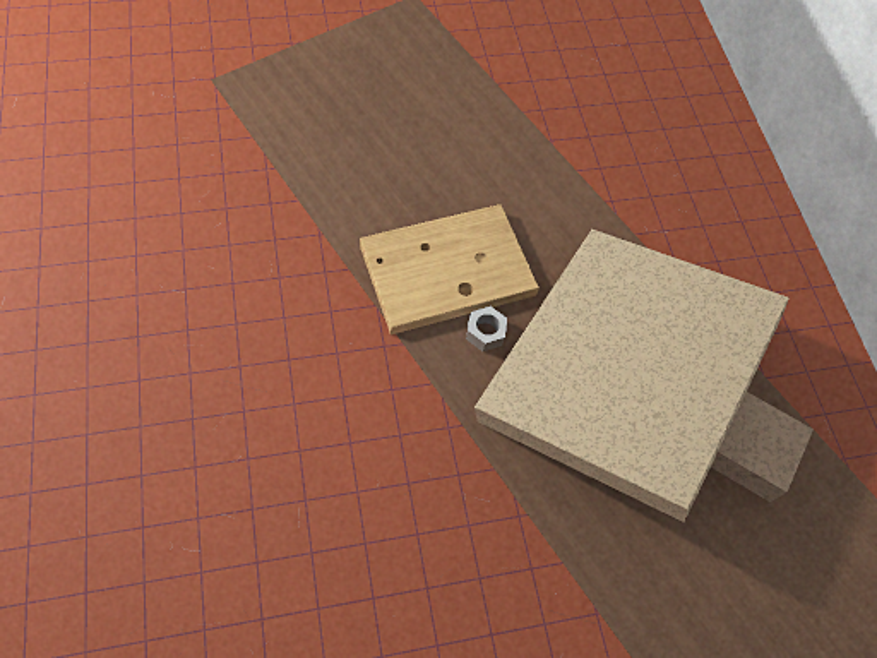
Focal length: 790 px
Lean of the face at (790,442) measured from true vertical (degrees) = 90
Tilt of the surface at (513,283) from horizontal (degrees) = 1
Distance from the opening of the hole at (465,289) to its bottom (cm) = 0.7
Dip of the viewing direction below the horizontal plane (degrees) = 62
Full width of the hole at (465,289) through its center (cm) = 1.1
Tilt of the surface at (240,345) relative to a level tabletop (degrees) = 0
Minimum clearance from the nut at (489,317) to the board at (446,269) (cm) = 0.5
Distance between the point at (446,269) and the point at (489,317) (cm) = 4.7
